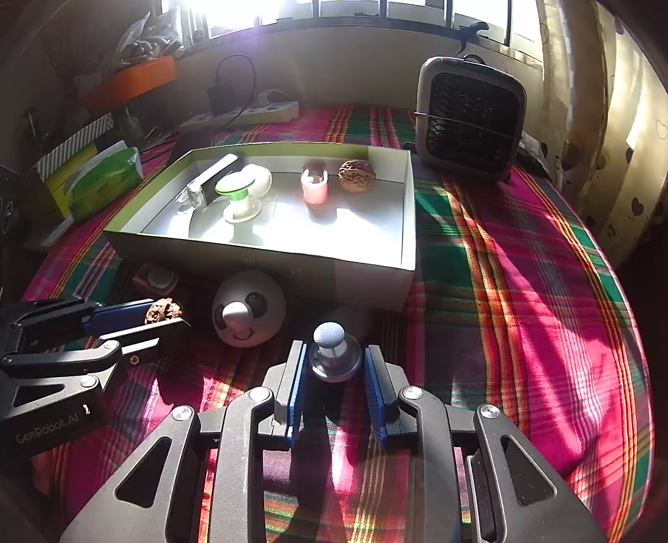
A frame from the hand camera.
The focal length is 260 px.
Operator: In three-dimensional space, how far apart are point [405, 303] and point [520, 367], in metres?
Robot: 0.083
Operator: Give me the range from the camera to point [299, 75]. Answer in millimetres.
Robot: 432
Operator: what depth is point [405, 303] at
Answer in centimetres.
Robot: 14.6
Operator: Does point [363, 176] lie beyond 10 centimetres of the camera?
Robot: yes
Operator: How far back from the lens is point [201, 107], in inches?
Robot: 19.1
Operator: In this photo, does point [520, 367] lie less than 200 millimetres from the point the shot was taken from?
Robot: yes
